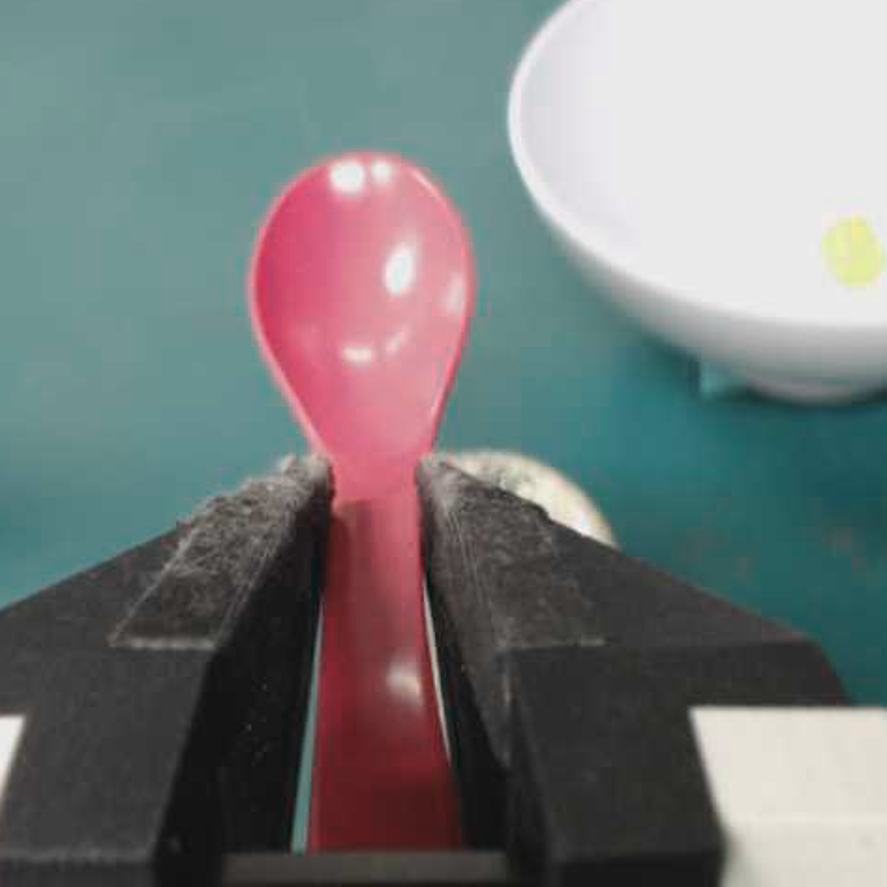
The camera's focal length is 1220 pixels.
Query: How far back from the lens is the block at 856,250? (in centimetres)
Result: 32.1 cm
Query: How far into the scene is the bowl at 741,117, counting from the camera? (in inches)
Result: 13.6 in
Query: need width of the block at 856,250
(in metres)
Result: 0.015 m
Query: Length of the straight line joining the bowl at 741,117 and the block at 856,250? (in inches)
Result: 2.1 in
